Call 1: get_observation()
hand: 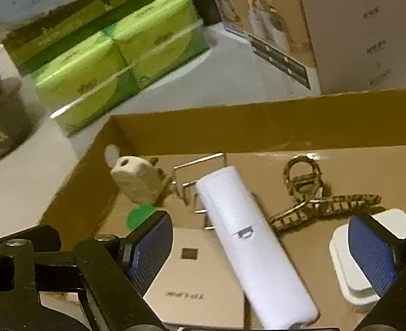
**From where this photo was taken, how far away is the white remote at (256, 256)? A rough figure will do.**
11 in

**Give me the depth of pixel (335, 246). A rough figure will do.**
10 in

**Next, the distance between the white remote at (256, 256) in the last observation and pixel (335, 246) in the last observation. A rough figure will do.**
2 in

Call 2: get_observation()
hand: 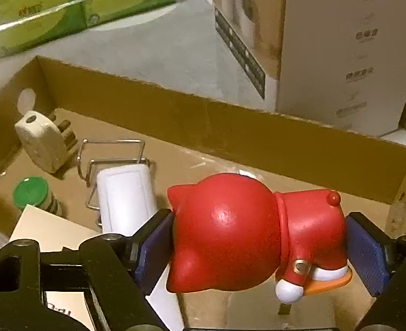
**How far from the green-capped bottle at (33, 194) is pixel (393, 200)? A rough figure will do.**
10 in

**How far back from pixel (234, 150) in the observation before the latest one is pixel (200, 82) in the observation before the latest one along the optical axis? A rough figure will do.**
5 in

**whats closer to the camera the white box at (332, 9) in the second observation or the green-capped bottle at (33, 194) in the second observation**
the white box

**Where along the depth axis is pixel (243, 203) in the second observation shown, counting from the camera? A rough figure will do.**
5 in

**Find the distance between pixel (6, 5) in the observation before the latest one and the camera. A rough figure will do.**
19 in

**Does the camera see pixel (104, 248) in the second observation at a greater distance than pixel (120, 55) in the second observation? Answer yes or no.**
no

